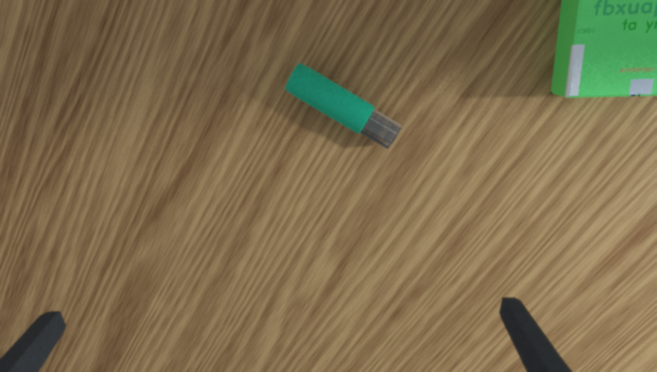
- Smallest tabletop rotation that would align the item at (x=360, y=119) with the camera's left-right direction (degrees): 29
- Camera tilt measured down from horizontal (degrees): 70
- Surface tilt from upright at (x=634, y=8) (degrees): 90
